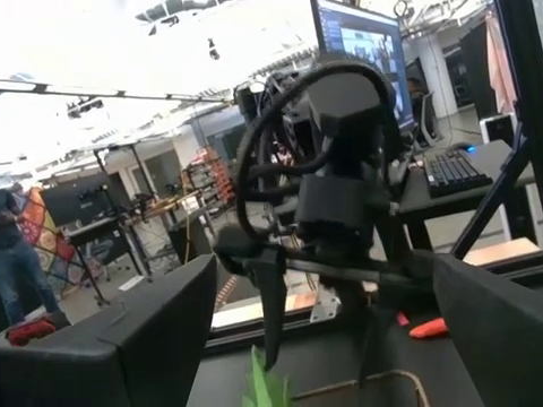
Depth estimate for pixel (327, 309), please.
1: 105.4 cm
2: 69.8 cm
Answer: 2
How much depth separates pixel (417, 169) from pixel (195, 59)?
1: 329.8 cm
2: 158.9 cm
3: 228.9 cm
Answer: 1
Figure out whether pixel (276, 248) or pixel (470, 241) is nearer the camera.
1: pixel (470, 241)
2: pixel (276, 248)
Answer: 2
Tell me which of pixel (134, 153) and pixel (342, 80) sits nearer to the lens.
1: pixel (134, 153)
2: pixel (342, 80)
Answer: 2
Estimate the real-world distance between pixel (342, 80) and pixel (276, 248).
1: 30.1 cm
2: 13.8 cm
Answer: 2
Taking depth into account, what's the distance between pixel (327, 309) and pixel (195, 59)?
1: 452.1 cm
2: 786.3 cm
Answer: 1
